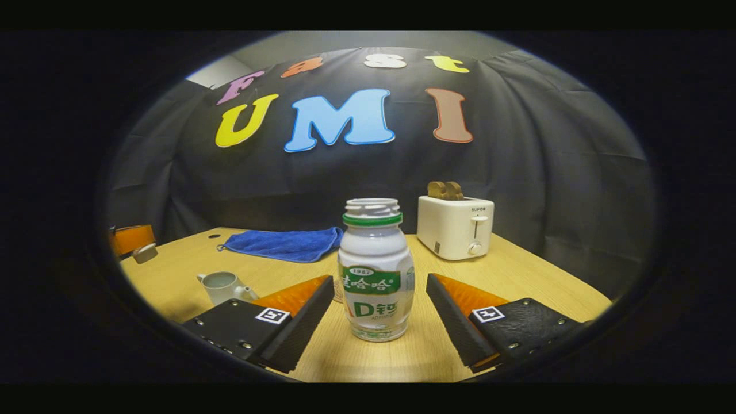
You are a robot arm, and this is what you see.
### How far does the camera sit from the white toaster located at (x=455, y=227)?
31.0 cm

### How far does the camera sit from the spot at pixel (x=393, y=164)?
47.8 cm

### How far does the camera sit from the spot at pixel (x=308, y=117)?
42.7 cm

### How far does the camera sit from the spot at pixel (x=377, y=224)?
11.5 cm

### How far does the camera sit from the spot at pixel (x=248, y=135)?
43.9 cm

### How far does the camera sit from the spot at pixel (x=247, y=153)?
46.5 cm

